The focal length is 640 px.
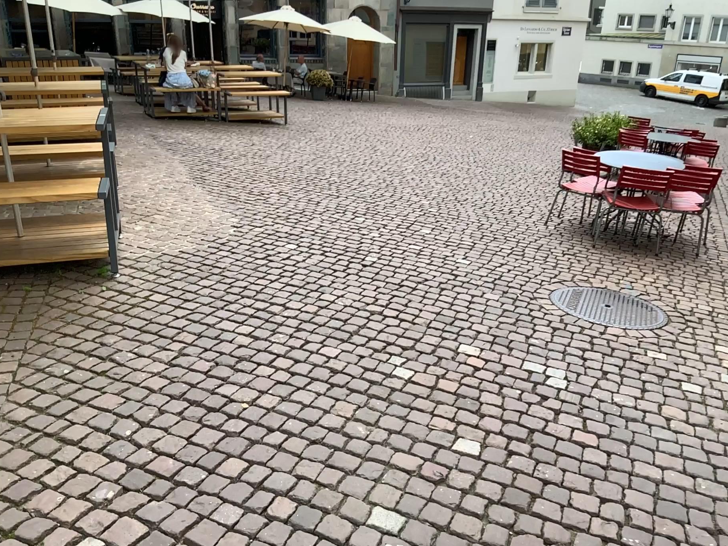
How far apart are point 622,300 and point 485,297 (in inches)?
39.1

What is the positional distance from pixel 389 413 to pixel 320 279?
5.42ft

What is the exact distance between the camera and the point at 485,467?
8.03 ft

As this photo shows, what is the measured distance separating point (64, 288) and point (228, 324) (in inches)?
42.2

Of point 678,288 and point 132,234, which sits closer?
point 678,288

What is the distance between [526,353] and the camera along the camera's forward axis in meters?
3.51

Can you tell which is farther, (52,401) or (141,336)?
(141,336)

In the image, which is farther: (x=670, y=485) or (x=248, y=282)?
(x=248, y=282)

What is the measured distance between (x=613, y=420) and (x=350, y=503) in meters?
1.39

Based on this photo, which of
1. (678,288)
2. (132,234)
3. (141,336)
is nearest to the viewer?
(141,336)

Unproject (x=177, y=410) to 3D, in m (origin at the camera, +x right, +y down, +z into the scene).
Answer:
(-0.78, 0.58, 2.66)

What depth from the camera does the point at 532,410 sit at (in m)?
2.91

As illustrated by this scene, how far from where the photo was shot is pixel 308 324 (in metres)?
3.63

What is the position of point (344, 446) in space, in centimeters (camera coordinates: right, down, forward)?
(-8, 69, 251)

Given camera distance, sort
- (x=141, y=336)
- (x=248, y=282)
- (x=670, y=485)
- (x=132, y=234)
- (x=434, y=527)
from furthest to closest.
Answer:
(x=132, y=234) > (x=248, y=282) > (x=141, y=336) > (x=670, y=485) > (x=434, y=527)

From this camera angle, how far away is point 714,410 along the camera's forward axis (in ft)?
10.3

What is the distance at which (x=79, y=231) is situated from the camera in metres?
3.69

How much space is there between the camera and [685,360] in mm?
3676

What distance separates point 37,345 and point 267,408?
1222mm

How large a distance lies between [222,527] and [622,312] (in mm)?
3116

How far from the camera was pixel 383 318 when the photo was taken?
149 inches

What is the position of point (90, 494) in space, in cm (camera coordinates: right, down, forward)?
(-92, 75, 215)

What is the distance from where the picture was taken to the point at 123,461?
2337mm
